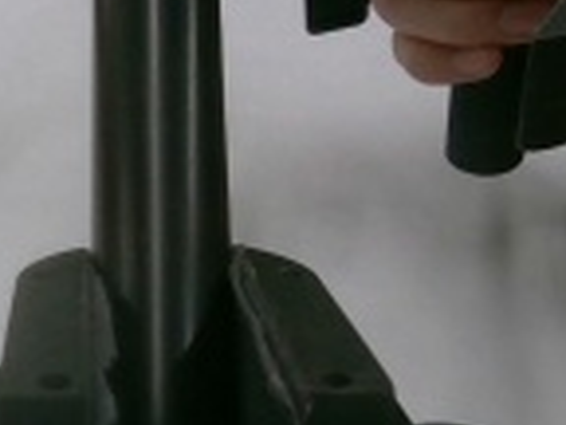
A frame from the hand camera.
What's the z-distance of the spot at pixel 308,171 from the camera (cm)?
approx. 37.1 cm
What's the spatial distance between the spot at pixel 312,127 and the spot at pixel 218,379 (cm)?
approx. 32.5 cm
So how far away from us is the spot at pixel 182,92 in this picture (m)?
approx. 0.088 m
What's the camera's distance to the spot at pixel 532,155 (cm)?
approx. 44.2 cm
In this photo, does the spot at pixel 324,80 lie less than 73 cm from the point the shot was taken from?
yes
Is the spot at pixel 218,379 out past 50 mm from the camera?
yes
